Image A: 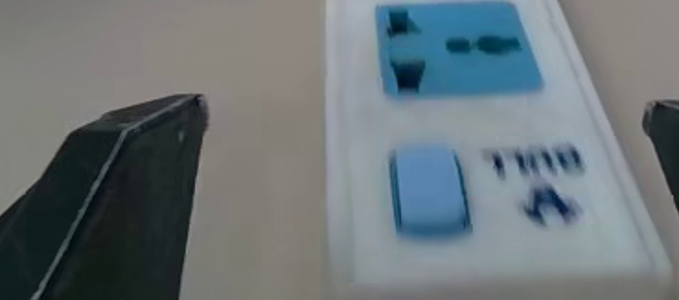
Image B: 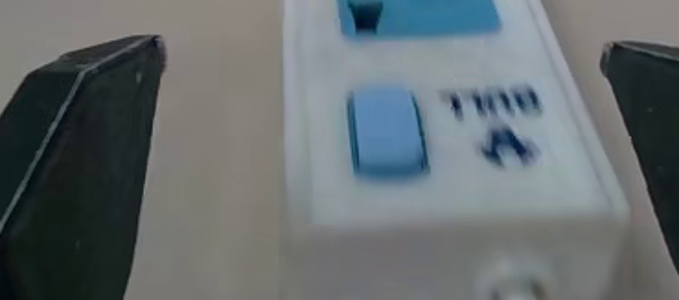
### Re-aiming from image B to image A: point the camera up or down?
up

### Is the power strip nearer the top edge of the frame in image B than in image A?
yes

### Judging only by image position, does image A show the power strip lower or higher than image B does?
lower

